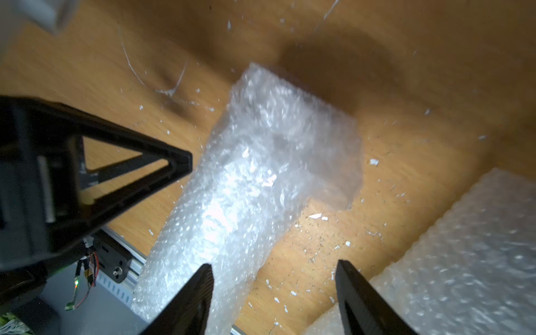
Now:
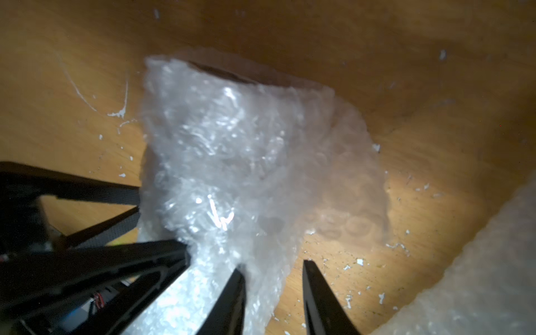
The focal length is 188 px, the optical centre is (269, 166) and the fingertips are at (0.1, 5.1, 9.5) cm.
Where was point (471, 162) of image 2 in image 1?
[432, 182]
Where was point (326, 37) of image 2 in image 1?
[358, 80]
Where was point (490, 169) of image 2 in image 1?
[442, 189]
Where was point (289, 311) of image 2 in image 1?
[283, 280]
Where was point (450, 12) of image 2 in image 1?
[435, 87]
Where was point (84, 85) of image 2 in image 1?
[138, 60]
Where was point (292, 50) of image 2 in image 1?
[332, 82]
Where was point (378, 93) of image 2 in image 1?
[383, 126]
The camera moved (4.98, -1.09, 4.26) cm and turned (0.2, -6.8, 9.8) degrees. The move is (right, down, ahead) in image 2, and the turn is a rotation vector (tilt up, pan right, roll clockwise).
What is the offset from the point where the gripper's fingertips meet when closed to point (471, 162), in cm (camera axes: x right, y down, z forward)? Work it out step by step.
In image 1: (432, 182)
Lens distortion: small, but non-square pixels can throw off triangulation
Depth ~ 11.3 cm
Right of the camera = (x - centre x) * depth / focal length = (471 - 269) * 11.3 / 188 = 12.1 cm
Down from the camera = (y - centre y) * depth / focal length = (162 - 166) * 11.3 / 188 = -0.2 cm
From the fingertips = (right, down, depth) - fingertips = (12.1, -0.2, 11.3) - (0.1, 5.1, 9.5) = (12.0, -5.3, 1.8) cm
Between the fingers? no
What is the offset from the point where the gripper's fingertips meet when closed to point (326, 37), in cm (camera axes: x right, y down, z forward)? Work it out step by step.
In image 1: (358, 80)
Lens distortion: small
Corrected for the turn = (358, 80) rotated by (-0.2, 6.8, -9.8) degrees = (369, 59)
Disparity in x = 369 - 326 = 43 px
Pixels from centre = 369 - 269 = 100 px
Depth = (focal length * move right - pixels from centre * move ahead) / disparity = (188 * 4.98 - 100 * 4.26) / 43 = (936.24 - 426) / 43 = 510.24 / 43 = 11.9 cm
Right of the camera ~ 3.6 cm
Down from the camera ~ -7.6 cm
From the fingertips = (right, down, depth) - fingertips = (3.6, -7.6, 11.9) - (0.1, 5.1, 9.5) = (3.5, -12.7, 2.4) cm
Between the fingers? no
